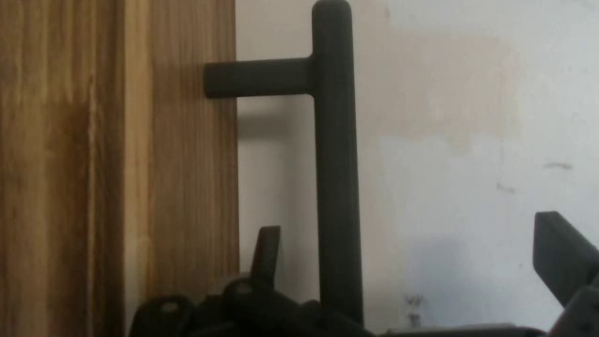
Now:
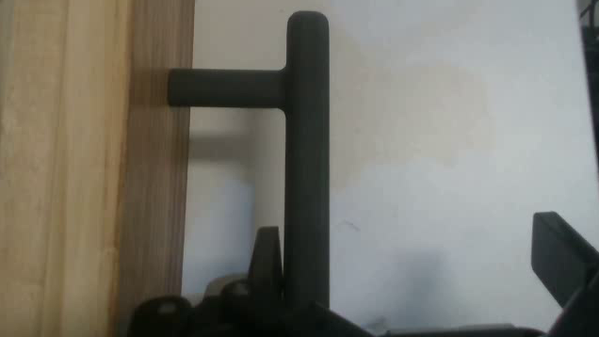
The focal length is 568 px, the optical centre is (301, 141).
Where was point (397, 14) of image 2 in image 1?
out of view
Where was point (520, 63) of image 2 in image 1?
out of view
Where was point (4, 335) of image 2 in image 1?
out of view
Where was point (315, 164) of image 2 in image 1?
moved
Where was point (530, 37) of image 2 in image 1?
out of view
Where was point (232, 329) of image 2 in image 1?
on the gripper
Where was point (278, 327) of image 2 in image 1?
on the gripper
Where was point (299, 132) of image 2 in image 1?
moved
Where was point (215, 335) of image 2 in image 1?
on the gripper
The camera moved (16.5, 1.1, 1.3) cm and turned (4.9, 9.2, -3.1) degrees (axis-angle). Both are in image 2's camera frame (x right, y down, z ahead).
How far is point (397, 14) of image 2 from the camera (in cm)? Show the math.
Match in image 1: out of view, so can't triangulate
Depth by eye: about 27.7 cm
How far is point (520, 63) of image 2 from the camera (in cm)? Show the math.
Match in image 1: out of view, so can't triangulate
Depth by eye: about 27.5 cm
